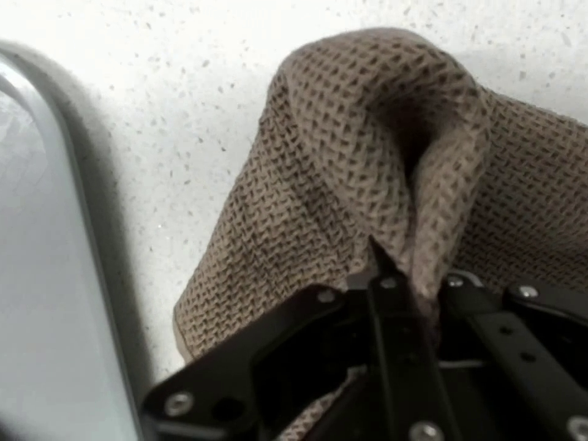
Q1. How far is it from the surface at (x=306, y=92) over to the surface at (x=207, y=207)?
(1) 10.6 centimeters
(2) 15.7 centimeters
(3) 34.3 centimeters
(4) 23.2 centimeters
A1. (1) 10.6 centimeters

Q2. How far off is the surface at (x=173, y=54) from the surface at (x=144, y=212)?
(1) 5.0 centimeters
(2) 7.8 centimeters
A2. (2) 7.8 centimeters

Q3. Need to know if the surface at (x=130, y=121) is further from the camera than the surface at (x=306, y=92).
(1) Yes
(2) No
A3. (1) Yes

